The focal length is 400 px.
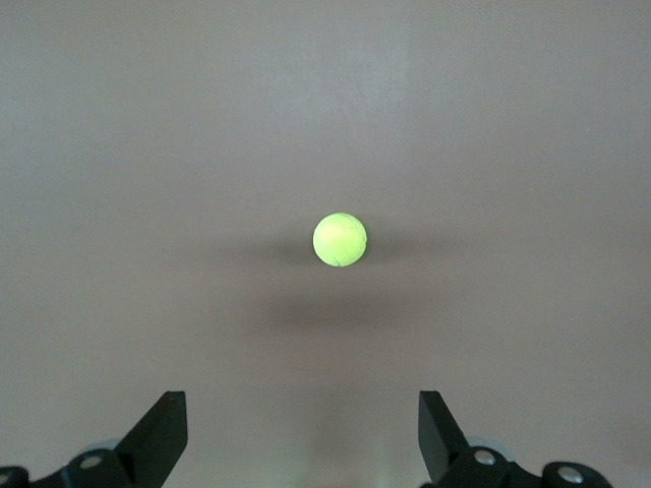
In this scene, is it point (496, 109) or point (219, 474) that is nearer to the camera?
point (496, 109)

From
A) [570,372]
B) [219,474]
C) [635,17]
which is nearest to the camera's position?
[635,17]

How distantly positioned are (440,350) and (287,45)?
44.4cm

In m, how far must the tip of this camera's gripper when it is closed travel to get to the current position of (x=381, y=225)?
0.370

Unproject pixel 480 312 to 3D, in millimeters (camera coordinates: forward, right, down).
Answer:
(536, 207, 88)

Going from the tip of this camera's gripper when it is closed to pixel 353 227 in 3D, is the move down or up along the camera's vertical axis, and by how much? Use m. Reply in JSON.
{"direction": "up", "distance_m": 0.088}

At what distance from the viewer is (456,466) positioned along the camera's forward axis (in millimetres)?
103

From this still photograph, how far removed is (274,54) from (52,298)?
45.4 cm

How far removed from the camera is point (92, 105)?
1.605 ft

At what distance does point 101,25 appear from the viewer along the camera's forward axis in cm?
46.7

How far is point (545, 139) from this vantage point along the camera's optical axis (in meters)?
0.480

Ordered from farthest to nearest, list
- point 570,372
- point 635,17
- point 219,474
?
point 219,474 → point 570,372 → point 635,17

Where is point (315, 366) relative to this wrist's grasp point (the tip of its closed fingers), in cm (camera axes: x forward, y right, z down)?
(40.0, -0.8, 10.7)

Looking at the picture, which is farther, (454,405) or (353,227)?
(454,405)

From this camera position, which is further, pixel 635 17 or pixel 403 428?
pixel 403 428

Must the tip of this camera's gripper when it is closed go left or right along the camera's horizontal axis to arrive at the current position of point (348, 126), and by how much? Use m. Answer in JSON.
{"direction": "right", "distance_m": 0.035}

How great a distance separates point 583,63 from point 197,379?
25.60 inches

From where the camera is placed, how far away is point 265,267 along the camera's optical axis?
20.96 inches

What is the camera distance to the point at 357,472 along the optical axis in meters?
0.606

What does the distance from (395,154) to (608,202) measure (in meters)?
0.278

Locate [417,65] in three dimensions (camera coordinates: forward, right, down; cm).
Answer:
(46.5, 10.5, -21.7)

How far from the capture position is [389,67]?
46.7 centimetres

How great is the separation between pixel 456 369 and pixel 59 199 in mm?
590

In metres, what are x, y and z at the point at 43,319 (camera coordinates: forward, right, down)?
(0.563, -0.411, 0.103)

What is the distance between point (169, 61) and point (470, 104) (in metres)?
0.368

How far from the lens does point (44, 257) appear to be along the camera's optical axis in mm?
540

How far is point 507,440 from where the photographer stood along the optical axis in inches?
22.92
